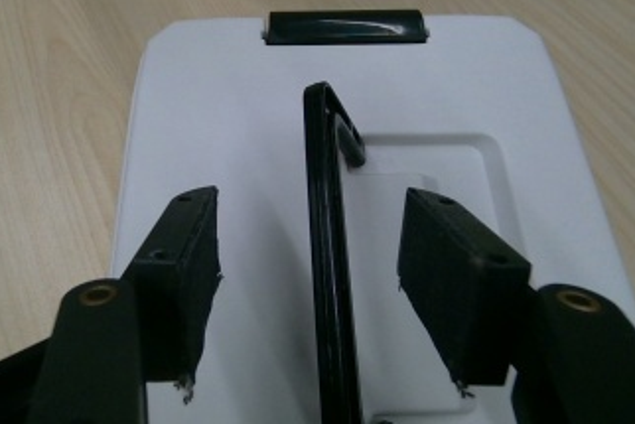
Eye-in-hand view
Give your best guess for how wide the black latch is. Give it in mm.

15

Need the black latch's length. Give it in mm.

67

Could you work out the distance between the lid @ column 245, row 99 and the black latch @ column 344, row 28, in mm?

52

